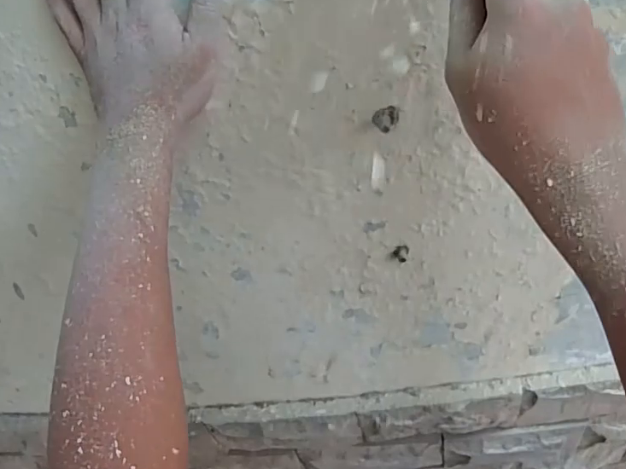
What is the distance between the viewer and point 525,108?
0.186m

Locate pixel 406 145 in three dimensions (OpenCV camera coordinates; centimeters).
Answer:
(6.5, -6.4, 36.5)

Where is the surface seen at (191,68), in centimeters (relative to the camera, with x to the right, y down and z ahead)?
(-7.2, -9.6, 28.8)

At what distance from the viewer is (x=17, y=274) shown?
1.555ft

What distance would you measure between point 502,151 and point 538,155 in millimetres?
16

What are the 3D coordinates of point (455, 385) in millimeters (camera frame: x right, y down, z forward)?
(165, 177, 580)

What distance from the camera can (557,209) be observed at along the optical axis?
0.189m

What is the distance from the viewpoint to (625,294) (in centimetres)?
17.8

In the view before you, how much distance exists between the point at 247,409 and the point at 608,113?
0.547 metres

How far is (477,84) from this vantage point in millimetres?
193

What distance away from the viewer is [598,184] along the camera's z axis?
179mm

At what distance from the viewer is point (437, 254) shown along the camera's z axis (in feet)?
1.442

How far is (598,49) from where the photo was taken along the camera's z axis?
0.617 feet

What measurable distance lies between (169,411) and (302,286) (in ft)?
0.729

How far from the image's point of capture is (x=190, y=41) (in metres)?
0.284
